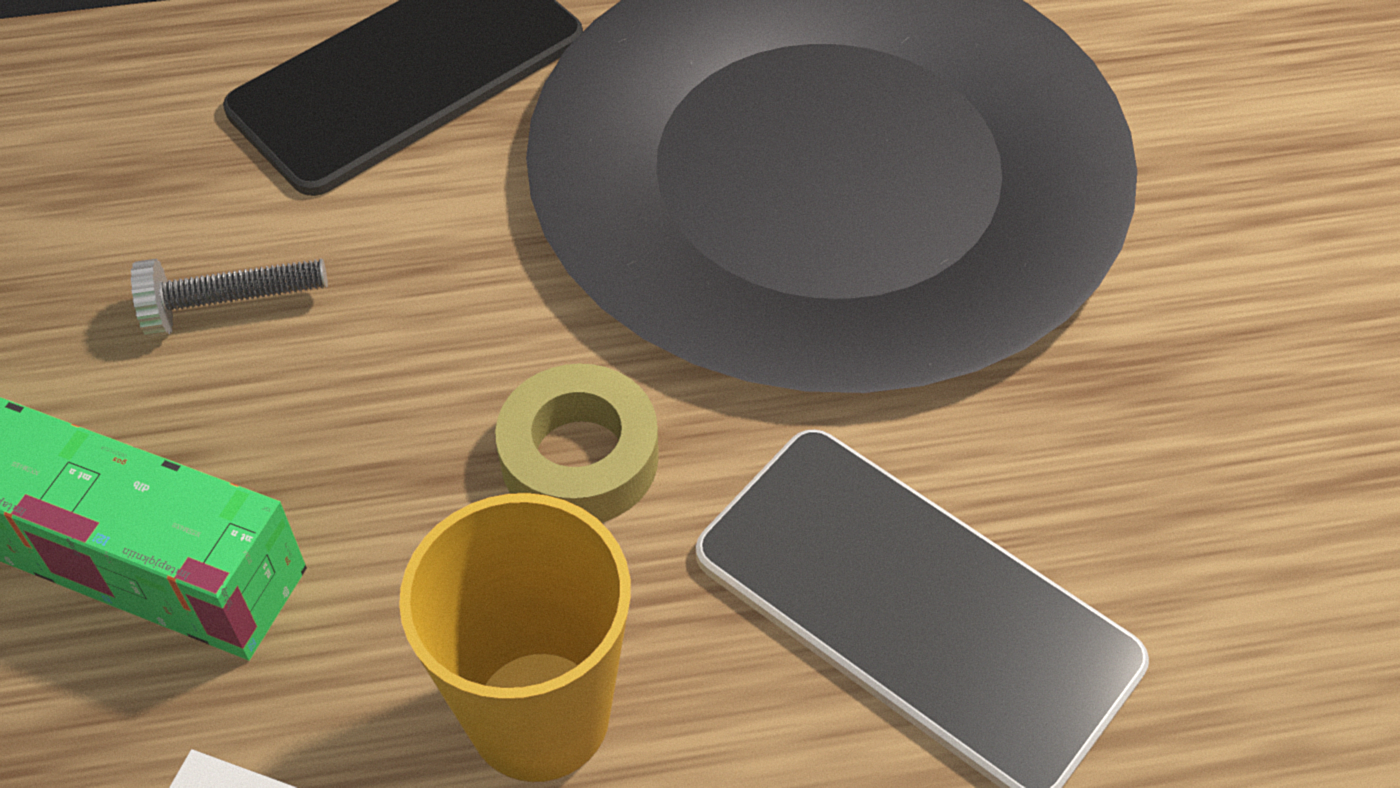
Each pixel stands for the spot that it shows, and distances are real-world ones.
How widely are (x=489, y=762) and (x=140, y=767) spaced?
11.3cm

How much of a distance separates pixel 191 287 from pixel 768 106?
246 mm

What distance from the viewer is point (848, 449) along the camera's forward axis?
0.59m

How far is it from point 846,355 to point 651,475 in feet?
0.28

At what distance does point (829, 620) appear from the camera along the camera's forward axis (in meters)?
0.55

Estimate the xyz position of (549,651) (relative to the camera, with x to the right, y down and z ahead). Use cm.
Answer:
(-5.0, 8.5, 54.5)

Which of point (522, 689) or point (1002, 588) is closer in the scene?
point (522, 689)

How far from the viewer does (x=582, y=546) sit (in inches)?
19.41

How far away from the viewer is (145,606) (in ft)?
1.80

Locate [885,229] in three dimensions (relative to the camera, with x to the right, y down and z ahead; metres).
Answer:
(0.074, -0.065, 0.654)

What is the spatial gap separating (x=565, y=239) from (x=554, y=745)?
218 millimetres

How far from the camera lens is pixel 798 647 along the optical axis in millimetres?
553

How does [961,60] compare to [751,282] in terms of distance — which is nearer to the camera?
[751,282]

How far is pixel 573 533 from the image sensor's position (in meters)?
0.49

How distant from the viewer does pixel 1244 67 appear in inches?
28.01

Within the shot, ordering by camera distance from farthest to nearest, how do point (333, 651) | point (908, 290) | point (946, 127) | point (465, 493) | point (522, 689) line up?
point (946, 127) > point (908, 290) > point (465, 493) > point (333, 651) > point (522, 689)

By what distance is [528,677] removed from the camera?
54.2 centimetres
